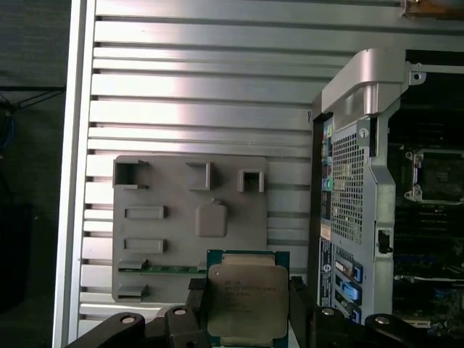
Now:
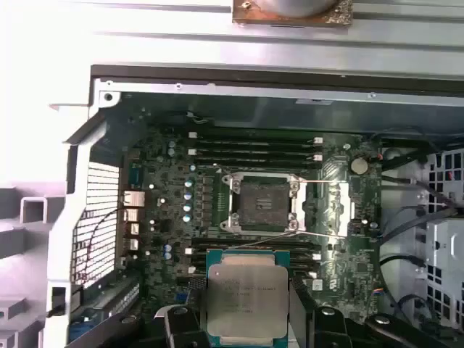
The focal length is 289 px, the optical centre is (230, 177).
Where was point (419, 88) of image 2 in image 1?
out of view
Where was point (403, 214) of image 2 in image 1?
out of view
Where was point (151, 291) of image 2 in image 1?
hidden
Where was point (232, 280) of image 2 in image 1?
moved
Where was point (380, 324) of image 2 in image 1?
on the gripper
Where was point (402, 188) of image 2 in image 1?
out of view
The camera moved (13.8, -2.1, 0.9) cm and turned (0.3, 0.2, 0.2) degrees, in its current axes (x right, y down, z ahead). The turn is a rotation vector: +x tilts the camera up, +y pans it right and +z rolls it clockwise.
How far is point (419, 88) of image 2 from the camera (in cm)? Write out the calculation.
In image 1: out of view, so can't triangulate
Depth ≈ 24.5 cm
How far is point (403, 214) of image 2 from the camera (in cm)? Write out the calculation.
In image 1: out of view, so can't triangulate
Depth ≈ 38.8 cm
